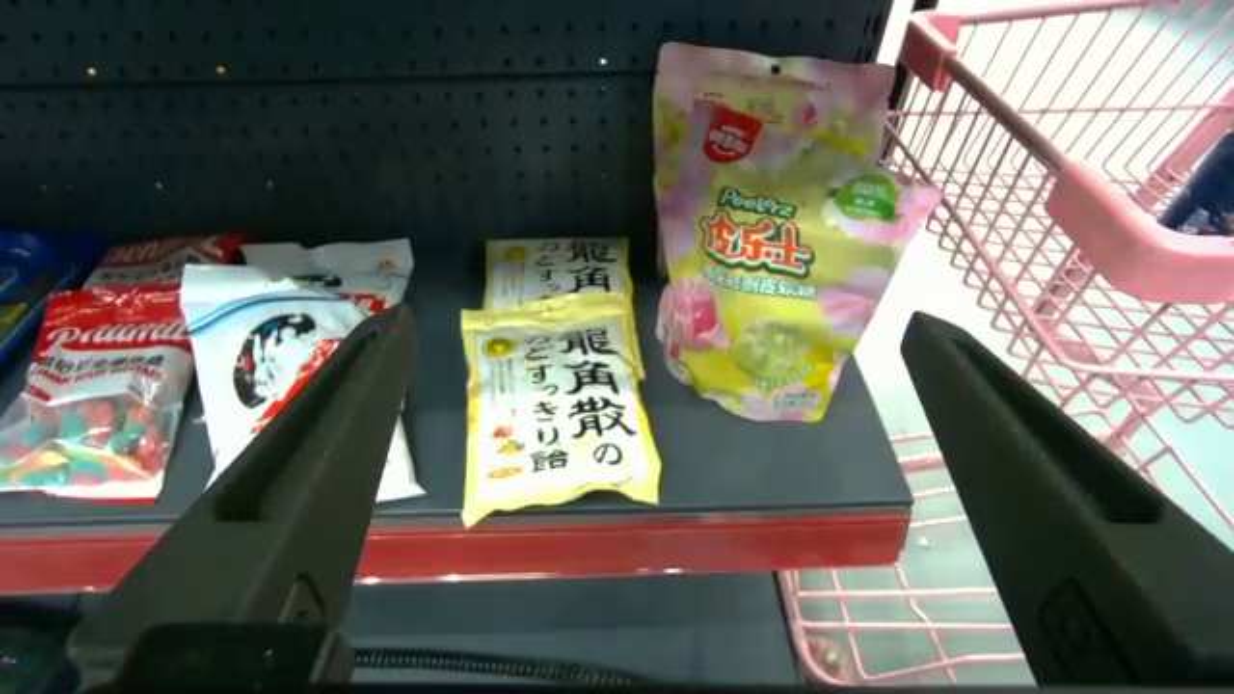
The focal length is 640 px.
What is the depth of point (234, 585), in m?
0.070
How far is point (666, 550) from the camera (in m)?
0.408
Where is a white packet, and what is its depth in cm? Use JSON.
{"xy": [272, 324], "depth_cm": 42.1}
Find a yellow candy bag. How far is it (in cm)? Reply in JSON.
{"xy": [560, 430], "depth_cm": 41.1}
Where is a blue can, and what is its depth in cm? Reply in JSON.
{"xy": [1198, 214], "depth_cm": 42.1}
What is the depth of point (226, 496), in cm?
8.2
